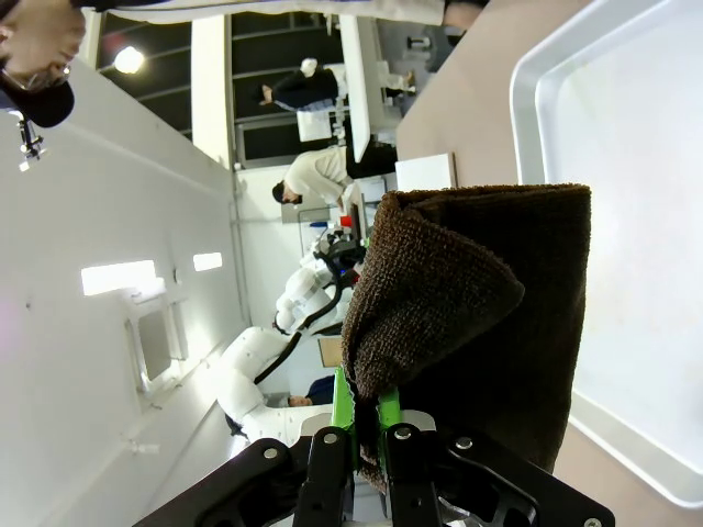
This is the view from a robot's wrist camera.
[request] please estimate depth for the spot at (183, 222)
(Unit: meters)
[reply] 3.972 m.
[request] Compute the norm of the vector from the spot at (223, 120) to the spot at (183, 222). (Unit: meters)
[reply] 2.088 m.
[request] how far away is the spot at (223, 120) from the camera in this shot
(Unit: meters)
[reply] 5.259 m.
[request] Say which is nearer to the lens: the spot at (662, 340) or the spot at (584, 394).
[reply] The spot at (662, 340).
[request] Depth-wise, which is further back, the spot at (650, 266) or the spot at (154, 469)?
[reply] The spot at (154, 469).
[request] how far apart the spot at (154, 469) and the spot at (662, 340)
(Unit: meters)
[reply] 3.126 m.
[request] Estimate the camera's range to the spot at (483, 63). (Unit: meters)
[reply] 0.483 m.
